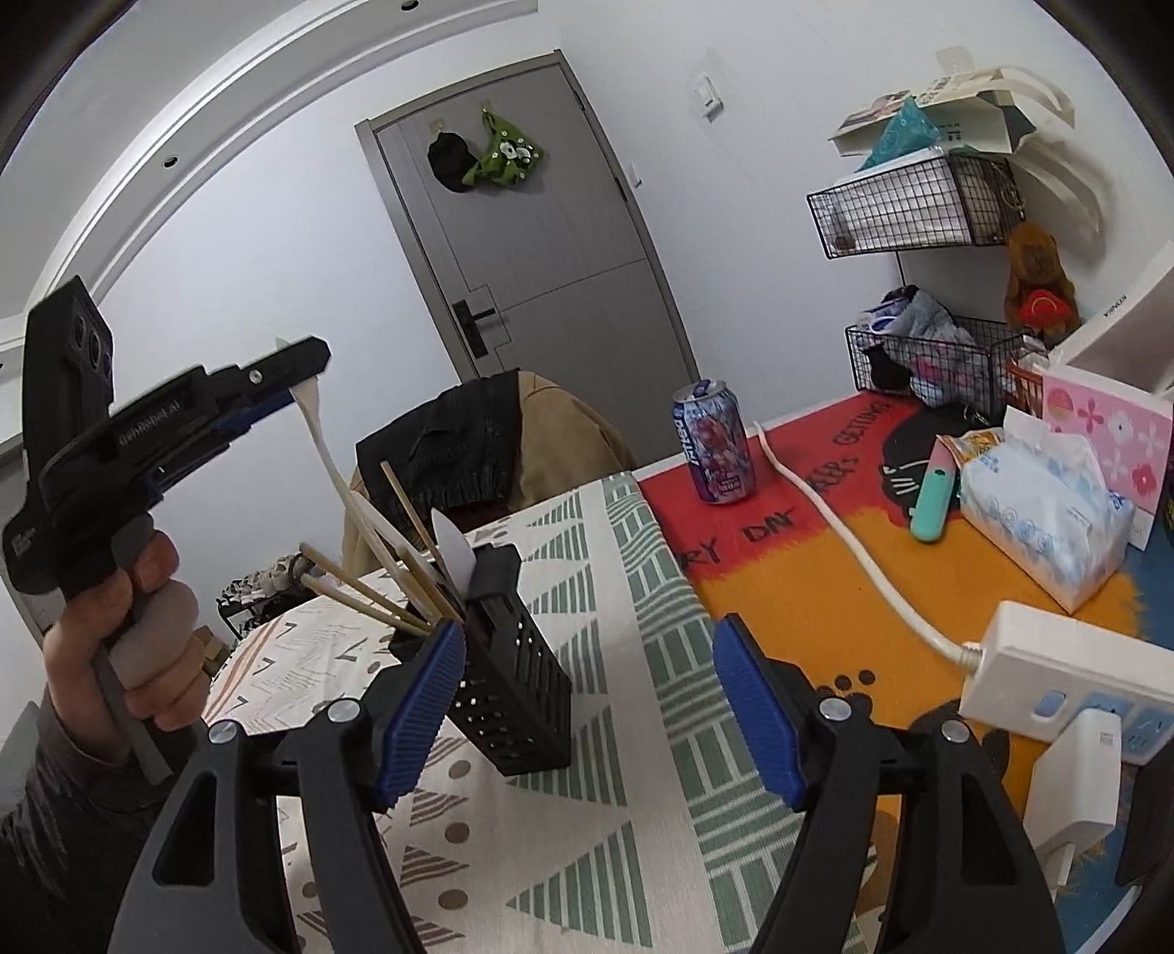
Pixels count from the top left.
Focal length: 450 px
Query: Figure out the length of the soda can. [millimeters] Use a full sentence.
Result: Judging from the image, the soda can is about 123 mm long.
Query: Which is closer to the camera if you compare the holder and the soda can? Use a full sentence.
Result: Comparing the holder and the soda can, the smaller distance from the camera belongs to the holder.
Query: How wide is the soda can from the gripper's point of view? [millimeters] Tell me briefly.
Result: The soda can measures 64 mm across.
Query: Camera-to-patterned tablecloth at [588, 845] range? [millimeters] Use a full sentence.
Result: The patterned tablecloth appears at a camera distance of 186 mm.
